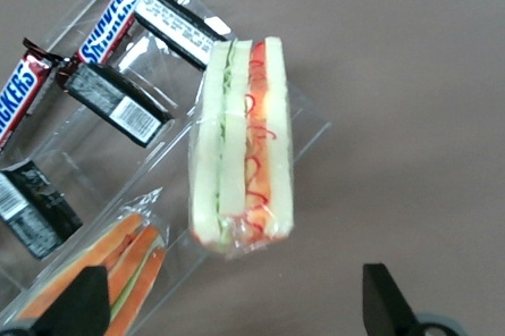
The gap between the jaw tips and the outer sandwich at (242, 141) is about 10.2 centimeters.
